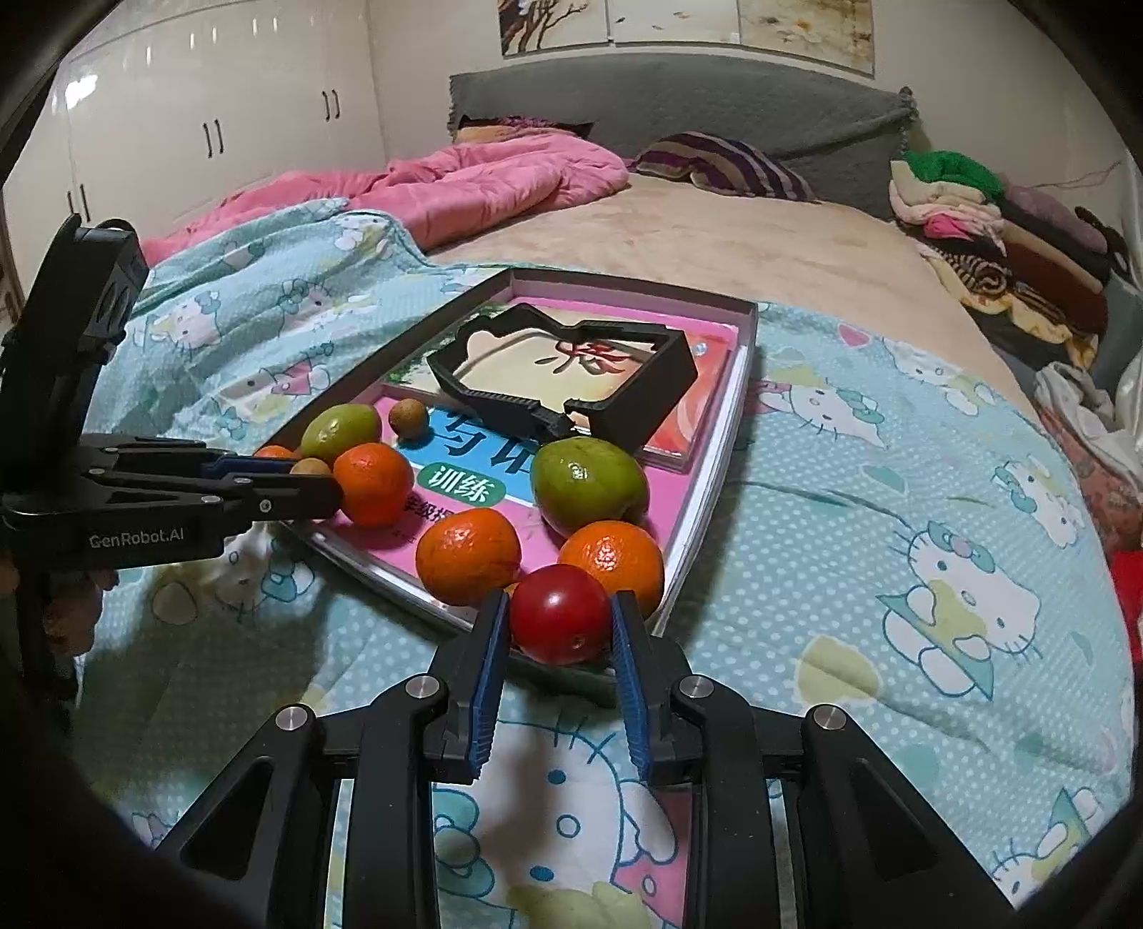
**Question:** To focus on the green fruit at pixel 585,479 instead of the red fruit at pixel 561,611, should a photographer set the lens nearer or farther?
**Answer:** farther

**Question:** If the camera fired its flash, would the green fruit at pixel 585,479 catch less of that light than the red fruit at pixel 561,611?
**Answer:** yes

